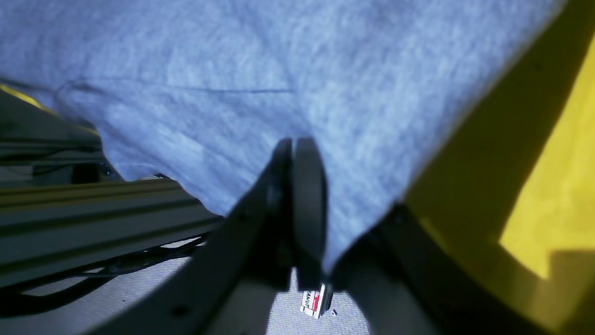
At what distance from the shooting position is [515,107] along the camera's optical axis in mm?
160

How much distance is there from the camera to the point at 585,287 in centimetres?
15.0

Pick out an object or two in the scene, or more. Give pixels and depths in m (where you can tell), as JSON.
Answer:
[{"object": "t-shirt", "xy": [237, 44]}, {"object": "rail", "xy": [27, 222], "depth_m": 0.293}]

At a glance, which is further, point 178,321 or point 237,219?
point 237,219

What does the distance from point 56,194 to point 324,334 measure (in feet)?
3.16

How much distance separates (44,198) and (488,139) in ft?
1.11

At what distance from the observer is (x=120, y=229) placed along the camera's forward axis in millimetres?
367

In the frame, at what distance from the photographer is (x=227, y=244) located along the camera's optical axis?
0.08 metres

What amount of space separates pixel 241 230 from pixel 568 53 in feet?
0.52

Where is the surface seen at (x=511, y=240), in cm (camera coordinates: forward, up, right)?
(16.3, -3.4, 10.1)

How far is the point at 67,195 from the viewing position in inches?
13.16

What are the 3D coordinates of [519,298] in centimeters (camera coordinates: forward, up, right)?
(16.2, -6.2, 10.5)

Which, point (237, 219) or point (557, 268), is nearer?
point (237, 219)

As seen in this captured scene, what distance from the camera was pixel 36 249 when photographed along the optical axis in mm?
300

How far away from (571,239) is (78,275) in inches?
15.09

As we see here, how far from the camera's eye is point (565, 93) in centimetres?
15.1

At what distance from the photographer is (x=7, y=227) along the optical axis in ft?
0.92
